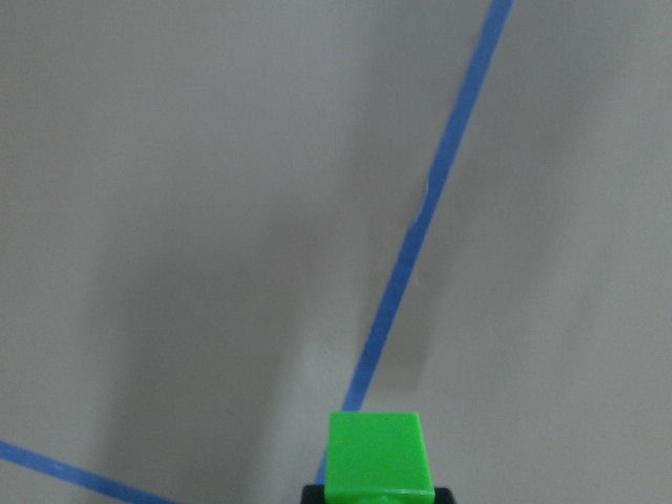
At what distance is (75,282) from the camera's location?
0.923 feet

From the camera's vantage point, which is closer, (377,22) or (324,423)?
(377,22)

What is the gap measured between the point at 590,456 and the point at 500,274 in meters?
0.13

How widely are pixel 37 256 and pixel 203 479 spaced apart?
0.538ft

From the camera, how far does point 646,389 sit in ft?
0.94

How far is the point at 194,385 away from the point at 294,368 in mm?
60

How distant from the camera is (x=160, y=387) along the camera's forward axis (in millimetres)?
288

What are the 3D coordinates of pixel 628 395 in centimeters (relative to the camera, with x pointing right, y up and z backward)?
(17.2, -8.6, -28.6)

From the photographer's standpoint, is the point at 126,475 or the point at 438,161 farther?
the point at 126,475

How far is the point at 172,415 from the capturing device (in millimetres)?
290

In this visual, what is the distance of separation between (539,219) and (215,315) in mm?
193

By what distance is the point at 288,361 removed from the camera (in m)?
0.28

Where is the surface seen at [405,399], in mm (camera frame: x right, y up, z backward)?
(40, -88, -287)

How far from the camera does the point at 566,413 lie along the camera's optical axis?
0.943 feet

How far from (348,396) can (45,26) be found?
26.9 cm

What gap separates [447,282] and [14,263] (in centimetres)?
25.1

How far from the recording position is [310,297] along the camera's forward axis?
0.28 metres

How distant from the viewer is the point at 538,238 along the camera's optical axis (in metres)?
0.28

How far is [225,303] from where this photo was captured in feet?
0.92

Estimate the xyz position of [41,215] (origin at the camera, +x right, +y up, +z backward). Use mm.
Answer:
(-169, 20, -277)

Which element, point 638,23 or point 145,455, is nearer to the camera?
point 638,23
